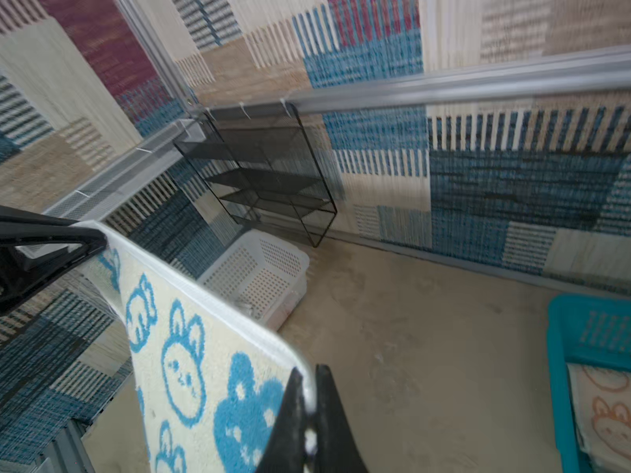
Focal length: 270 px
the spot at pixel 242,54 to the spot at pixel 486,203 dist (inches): 22.4
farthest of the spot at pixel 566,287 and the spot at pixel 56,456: spot at pixel 56,456
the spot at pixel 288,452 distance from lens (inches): 2.4
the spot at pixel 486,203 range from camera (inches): 20.3
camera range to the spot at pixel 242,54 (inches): 21.8
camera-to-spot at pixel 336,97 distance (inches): 18.3
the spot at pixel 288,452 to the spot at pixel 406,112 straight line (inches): 20.2
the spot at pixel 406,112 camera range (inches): 18.7
